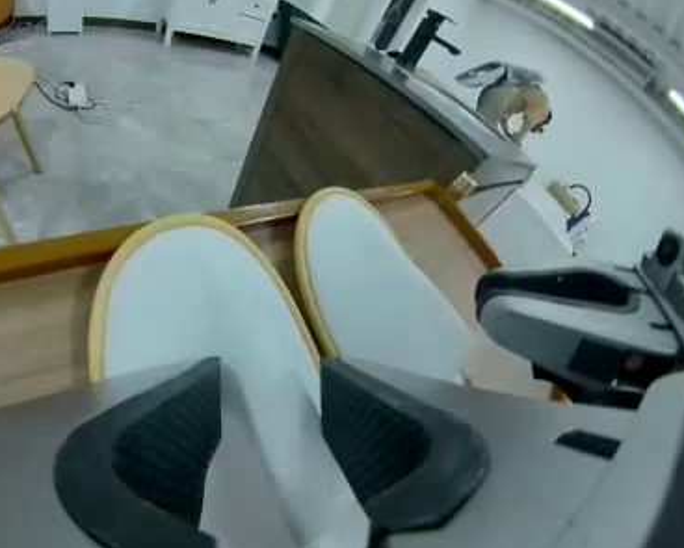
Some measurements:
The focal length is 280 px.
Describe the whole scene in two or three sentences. A gripper with dark ribbed pads is in the foreground, over a pair of white shoe-shaped items with tan edges that lie on a wooden tray. Another grey and black robotic part is at the right. Behind them are a dark wood-panelled counter with a black faucet, white furniture and a grey floor with loose cables.
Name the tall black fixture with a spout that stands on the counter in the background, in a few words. A black faucet
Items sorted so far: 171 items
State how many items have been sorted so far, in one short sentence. 171 items have been sorted so far.
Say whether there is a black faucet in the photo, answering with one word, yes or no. Yes
How far away does the point at x=56, y=294 sit from the point where this was shot in metres? Tell me briefly. Roughly 0.09 m.
